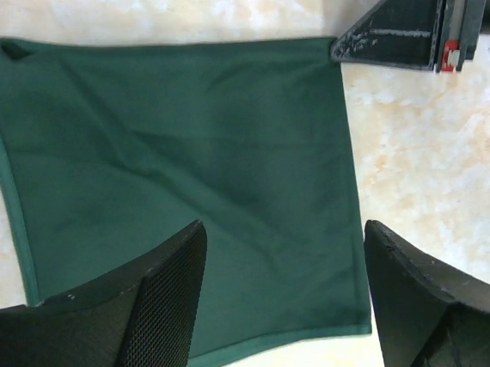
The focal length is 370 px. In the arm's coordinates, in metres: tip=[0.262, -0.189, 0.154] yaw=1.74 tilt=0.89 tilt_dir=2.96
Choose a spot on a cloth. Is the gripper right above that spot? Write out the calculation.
Cloth: pixel (149, 138)
Going straight down, the gripper lands at: (213, 198)
Error right in the picture ≈ -0.044 m
Error up in the picture ≈ 0.044 m
Picture right, in the arm's axes = (cos(yaw), sin(yaw)) = (cos(1.74), sin(1.74)) = (-0.168, 0.986)
Picture up, in the arm's axes = (-sin(yaw), cos(yaw)) = (-0.986, -0.168)
Move = error right · picture right + error up · picture up = -0.044 · (-0.168, 0.986) + 0.044 · (-0.986, -0.168) = (-0.036, -0.051) m
Target = tip + move = (0.262, -0.189) + (-0.036, -0.051) = (0.226, -0.240) m
Distance to move = √((-0.036)² + (-0.051)²) = 0.062 m
Lined up (within 0.02 m)? 0.062 ≥ 0.02, so no
